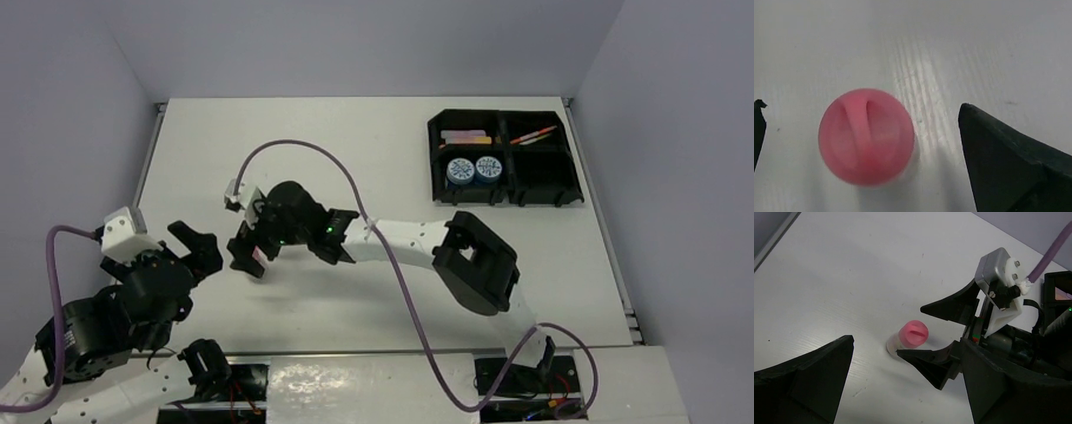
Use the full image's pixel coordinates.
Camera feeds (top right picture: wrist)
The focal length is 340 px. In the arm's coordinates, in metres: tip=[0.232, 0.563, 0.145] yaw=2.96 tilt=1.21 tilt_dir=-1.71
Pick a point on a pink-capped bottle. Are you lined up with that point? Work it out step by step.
Pink-capped bottle: at (866, 136)
Where the gripper would land, going straight down: (860, 111)
Error right in the picture ~ 0.004 m
Error up in the picture ~ -0.012 m
Picture right, in the arm's axes = (cos(yaw), sin(yaw)) = (cos(2.96), sin(2.96)) = (-0.984, 0.181)
Picture up, in the arm's axes = (-sin(yaw), cos(yaw)) = (-0.181, -0.984)
Move = error right * picture right + error up * picture up = 0.004 * (-0.984, 0.181) + (-0.012) * (-0.181, -0.984) = (-0.002, 0.013) m
New position = tip + move = (0.232, 0.563) + (-0.002, 0.013) = (0.230, 0.576) m
Length of the move = sqrt((-0.002)**2 + 0.013**2) = 0.013 m
Lined up (within 0.02 m)? 0.013 < 0.02, so yes
